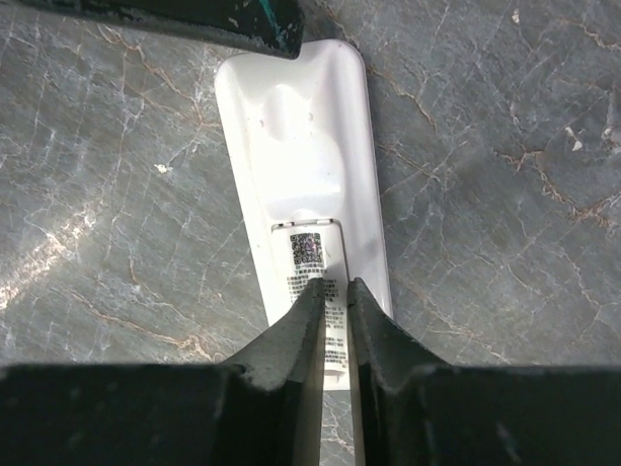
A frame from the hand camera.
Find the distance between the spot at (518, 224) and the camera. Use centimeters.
It's 15.7 cm away.
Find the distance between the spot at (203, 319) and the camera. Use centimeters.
The spot at (203, 319) sits about 19.9 cm away.
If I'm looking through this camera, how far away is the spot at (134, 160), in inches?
6.9 in.
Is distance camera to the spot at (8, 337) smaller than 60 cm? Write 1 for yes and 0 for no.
1
